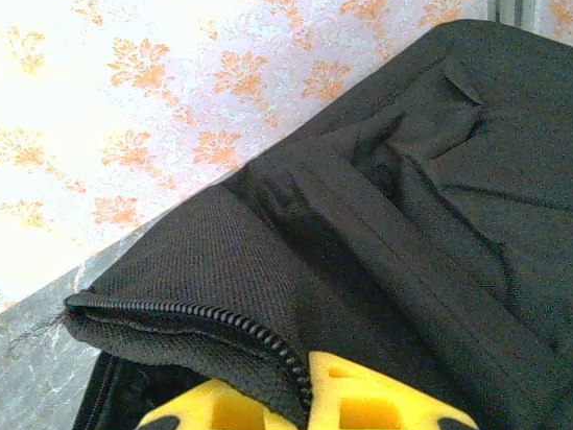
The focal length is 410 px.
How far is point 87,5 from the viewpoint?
32.4cm

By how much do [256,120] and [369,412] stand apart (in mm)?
411

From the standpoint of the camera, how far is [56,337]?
1.593ft

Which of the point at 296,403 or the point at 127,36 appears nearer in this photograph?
the point at 296,403

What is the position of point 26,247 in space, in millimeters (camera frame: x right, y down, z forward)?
(-305, 39, 491)

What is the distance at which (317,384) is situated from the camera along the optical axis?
0.242 ft

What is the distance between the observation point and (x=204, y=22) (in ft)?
1.18

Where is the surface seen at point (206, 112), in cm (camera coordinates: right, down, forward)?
(-8.3, -10.6, 42.8)

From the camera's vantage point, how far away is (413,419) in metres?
0.06

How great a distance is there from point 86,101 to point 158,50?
8.3 cm

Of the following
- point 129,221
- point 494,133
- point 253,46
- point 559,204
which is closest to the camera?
point 559,204

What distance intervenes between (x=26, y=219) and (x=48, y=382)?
0.18m

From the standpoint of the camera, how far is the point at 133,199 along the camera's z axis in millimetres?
485

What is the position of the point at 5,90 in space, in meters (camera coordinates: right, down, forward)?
(-0.236, -0.105, 0.354)

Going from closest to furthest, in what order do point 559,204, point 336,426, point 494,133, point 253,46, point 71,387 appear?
point 336,426
point 559,204
point 494,133
point 253,46
point 71,387

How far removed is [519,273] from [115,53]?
0.36 metres

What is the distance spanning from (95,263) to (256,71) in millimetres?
311

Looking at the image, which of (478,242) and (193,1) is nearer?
(478,242)

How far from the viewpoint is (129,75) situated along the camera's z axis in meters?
0.38

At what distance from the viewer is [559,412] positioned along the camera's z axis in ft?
0.69

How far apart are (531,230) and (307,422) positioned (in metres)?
0.27

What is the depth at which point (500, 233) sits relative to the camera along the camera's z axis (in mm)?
281

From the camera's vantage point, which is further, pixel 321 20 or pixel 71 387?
pixel 71 387
